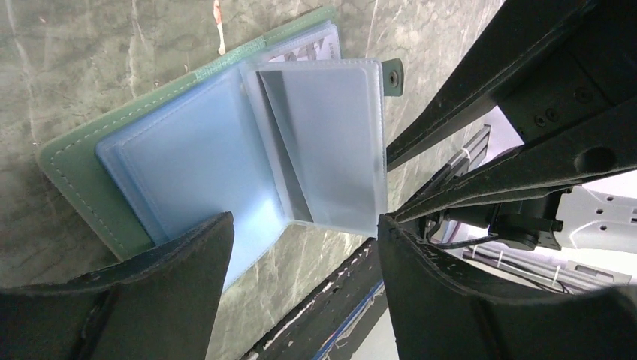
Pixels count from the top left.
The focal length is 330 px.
[request] Who is nearer to the camera, the spot at (243,254) or the spot at (210,268)? Answer in a sentence.
[reply] In the comparison between the spot at (243,254) and the spot at (210,268), the closer to the camera is the spot at (210,268).
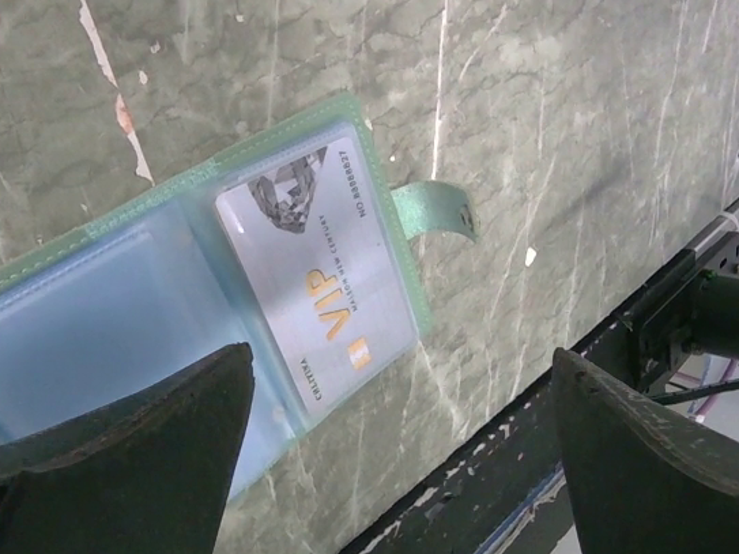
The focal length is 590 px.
[request] Who is nearer to the camera, the spot at (181,377) or the spot at (482,178)? Answer in a sentence.
[reply] In the comparison between the spot at (181,377) and the spot at (482,178), the closer to the camera is the spot at (181,377).
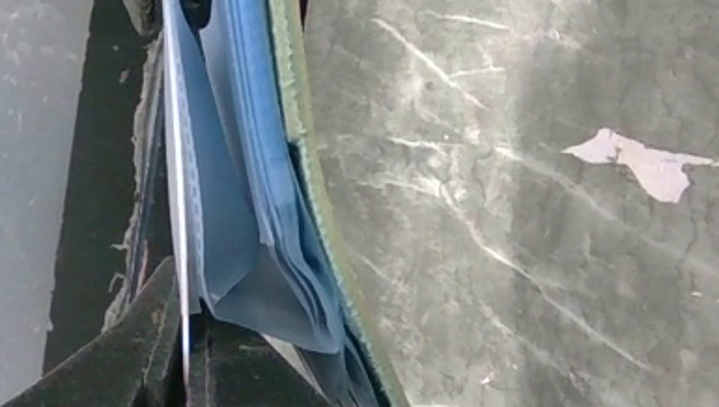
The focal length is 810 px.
[request] Who is nearer to the camera, the spot at (557,275) or the spot at (116,83)? Answer in a sentence.
[reply] In the comparison between the spot at (557,275) and the spot at (116,83), the closer to the camera is the spot at (557,275).
